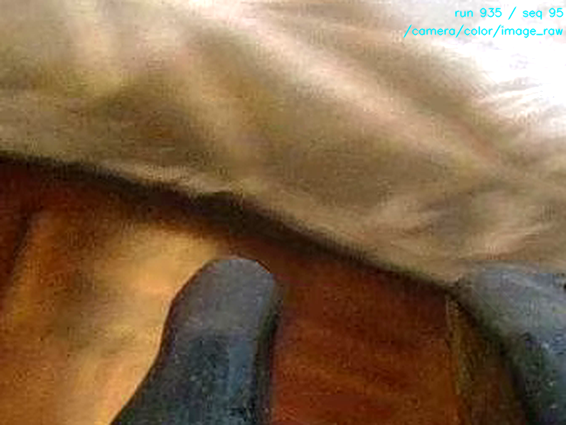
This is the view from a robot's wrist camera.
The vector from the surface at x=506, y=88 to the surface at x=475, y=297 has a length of 20.3 centimetres.
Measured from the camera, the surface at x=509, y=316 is 8.1 centimetres away.
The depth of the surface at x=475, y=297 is 9.2 centimetres.
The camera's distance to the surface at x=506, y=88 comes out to 27.5 centimetres.
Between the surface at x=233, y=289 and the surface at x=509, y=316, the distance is 3.5 centimetres.
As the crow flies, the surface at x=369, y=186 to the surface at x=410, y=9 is 7.7 centimetres.
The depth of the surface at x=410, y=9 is 28.3 centimetres.
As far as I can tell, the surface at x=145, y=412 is 6.5 centimetres from the camera.
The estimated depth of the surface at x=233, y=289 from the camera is 9.1 centimetres.
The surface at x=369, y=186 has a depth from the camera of 31.1 centimetres.
